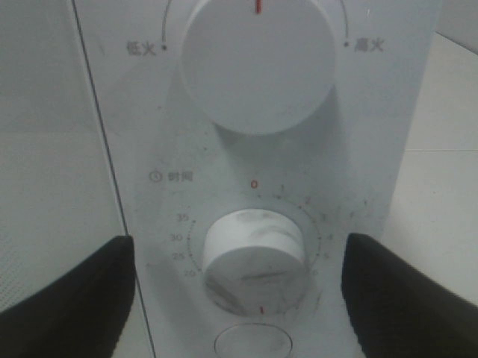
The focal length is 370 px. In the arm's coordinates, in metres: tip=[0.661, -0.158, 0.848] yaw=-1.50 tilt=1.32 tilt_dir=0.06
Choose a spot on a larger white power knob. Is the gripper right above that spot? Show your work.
Larger white power knob: at (258, 63)
Going straight down, the gripper lands at: (239, 261)
Error right in the image ≈ 0.002 m
Error up in the image ≈ 0.003 m
Image right, in the arm's axes = (cos(yaw), sin(yaw)) = (cos(-1.50), sin(-1.50)) = (0.071, -0.997)
Image up, in the arm's axes = (-sin(yaw), cos(yaw)) = (0.997, 0.071)
Move = error right × image right + error up × image up = 0.002 × (0.071, -0.997) + 0.003 × (0.997, 0.071) = (0.003, -0.002) m
Goal = tip + move = (0.661, -0.158) + (0.003, -0.002) = (0.664, -0.160) m
Length of the move = √(0.003² + (-0.002)²) = 0.004 m
Lined up (within 0.02 m)? 0.004 < 0.02, so yes
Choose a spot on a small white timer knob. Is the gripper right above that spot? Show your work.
Small white timer knob: at (254, 257)
Going straight down, the gripper lands at: (239, 261)
Error right in the image ≈ 0.005 m
Error up in the image ≈ -0.001 m
Image right, in the arm's axes = (cos(yaw), sin(yaw)) = (cos(-1.50), sin(-1.50)) = (0.071, -0.997)
Image up, in the arm's axes = (-sin(yaw), cos(yaw)) = (0.997, 0.071)
Move = error right × image right + error up × image up = 0.005 × (0.071, -0.997) + (-0.001) × (0.997, 0.071) = (-0.001, -0.005) m
Goal = tip + move = (0.661, -0.158) + (-0.001, -0.005) = (0.660, -0.163) m
Length of the move = √((-0.001)² + (-0.005)²) = 0.005 m
Lined up (within 0.02 m)? 0.005 < 0.02, so yes
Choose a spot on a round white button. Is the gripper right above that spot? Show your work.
Round white button: at (253, 344)
Going straight down, the gripper lands at: (239, 261)
Error right in the image ≈ 0.010 m
Error up in the image ≈ 0.011 m (measured in the arm's xy plane; from this camera angle, the point appears below the landing spot)
Image right, in the arm's axes = (cos(yaw), sin(yaw)) = (cos(-1.50), sin(-1.50)) = (0.071, -0.997)
Image up, in the arm's axes = (-sin(yaw), cos(yaw)) = (0.997, 0.071)
Move = error right × image right + error up × image up = 0.010 × (0.071, -0.997) + 0.011 × (0.997, 0.071) = (0.012, -0.009) m
Goal = tip + move = (0.661, -0.158) + (0.012, -0.009) = (0.673, -0.167) m
Length of the move = √(0.012² + (-0.009)²) = 0.015 m
Lined up (within 0.02 m)? 0.015 < 0.02, so yes
